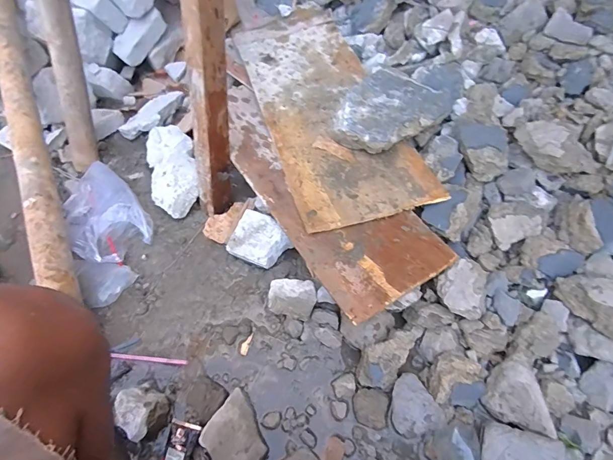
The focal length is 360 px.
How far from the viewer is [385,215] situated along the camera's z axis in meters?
0.69

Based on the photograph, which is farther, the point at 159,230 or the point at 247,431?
the point at 159,230

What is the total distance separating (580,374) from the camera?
60.3 centimetres

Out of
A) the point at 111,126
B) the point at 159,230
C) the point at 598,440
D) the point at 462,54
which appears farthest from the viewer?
the point at 111,126

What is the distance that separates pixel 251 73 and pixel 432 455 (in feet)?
2.97

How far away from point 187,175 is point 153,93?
0.51 m

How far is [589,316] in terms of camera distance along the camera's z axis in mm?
609

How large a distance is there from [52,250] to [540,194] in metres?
0.99

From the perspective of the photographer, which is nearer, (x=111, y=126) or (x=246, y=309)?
(x=246, y=309)

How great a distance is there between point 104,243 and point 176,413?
407 millimetres

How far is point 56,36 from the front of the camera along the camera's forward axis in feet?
2.58

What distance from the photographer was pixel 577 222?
67.8 cm

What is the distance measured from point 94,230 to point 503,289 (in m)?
0.80

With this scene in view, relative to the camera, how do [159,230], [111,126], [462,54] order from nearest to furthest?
[159,230] < [462,54] < [111,126]

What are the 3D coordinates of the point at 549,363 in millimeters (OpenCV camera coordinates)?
(415, 228, 615)

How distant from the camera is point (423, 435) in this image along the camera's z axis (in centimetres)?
56.8

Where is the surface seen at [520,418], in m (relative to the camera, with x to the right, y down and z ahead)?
(0.328, 0.289, 0.551)

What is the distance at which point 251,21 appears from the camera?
3.692 ft

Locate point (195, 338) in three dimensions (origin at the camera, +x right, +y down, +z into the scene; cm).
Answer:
(-20.8, 20.2, 66.9)

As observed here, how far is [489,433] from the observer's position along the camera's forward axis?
0.53 metres

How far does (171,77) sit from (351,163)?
801 millimetres

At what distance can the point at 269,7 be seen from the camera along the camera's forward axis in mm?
1217

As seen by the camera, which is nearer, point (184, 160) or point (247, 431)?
point (247, 431)
